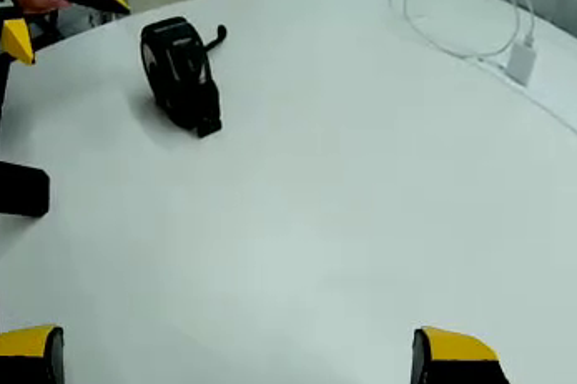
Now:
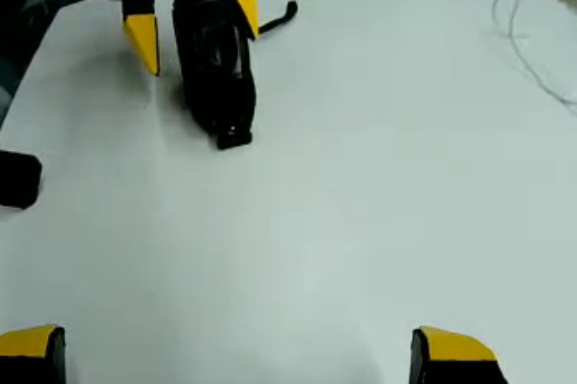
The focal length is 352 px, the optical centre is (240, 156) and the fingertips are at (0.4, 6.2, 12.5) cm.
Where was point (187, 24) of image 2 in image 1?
[160, 43]
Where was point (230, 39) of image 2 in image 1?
[196, 51]
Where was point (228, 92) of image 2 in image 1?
[198, 93]
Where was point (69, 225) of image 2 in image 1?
[78, 232]
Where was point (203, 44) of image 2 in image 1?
[177, 56]
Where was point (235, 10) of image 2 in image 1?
[192, 31]
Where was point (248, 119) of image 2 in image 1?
[216, 111]
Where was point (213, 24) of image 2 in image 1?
[182, 40]
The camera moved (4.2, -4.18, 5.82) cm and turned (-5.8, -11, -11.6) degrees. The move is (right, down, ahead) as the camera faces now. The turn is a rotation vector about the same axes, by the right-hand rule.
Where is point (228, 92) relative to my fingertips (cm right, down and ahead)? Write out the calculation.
Match in image 1: (198, 93)
Lens distortion: small
Corrected for the turn = (198, 93) rotated by (5.8, 11, 11.6) degrees = (283, 55)
Disparity in x = 283 − 228 = 55 px
Pixels from centre = 283 − 240 = 43 px
Depth = (focal length × move right − pixels from centre × move ahead) / disparity = (352 × 4.2 − 43 × 5.82) / 55 = (1478.4 − 250.26) / 55 = 1228.14 / 55 = 22.3 cm
Right of the camera = (x − centre x) × depth / focal length = (228 − 240) × 22.3 / 352 = -0.8 cm
Down from the camera = (y − centre y) × depth / focal length = (92 − 156) × 22.3 / 352 = -4.1 cm
Offset = (right, down, depth) − fingertips = (-0.8, -4.1, 22.3) − (0.4, 6.2, 12.5) = (-1.2, -10.3, 9.8) cm
Between the fingers? no
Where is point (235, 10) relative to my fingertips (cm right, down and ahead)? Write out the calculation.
Match in image 1: (192, 31)
Lens distortion: small
Corrected for the turn = (192, 31) rotated by (5.8, 11, 11.6) degrees = (290, -11)
Disparity in x = 290 − 235 = 55 px
Pixels from centre = 290 − 240 = 50 px
Depth = (focal length × move right − pixels from centre × move ahead) / disparity = (352 × 4.2 − 50 × 5.82) / 55 = (1478.4 − 291) / 55 = 1187.4 / 55 = 21.6 cm
Right of the camera ≈ -0.4 cm
Down from the camera ≈ -9.5 cm
Offset = (right, down, depth) − fingertips = (-0.4, -9.5, 21.6) − (0.4, 6.2, 12.5) = (-0.8, -15.7, 9.1) cm
Between the fingers? no
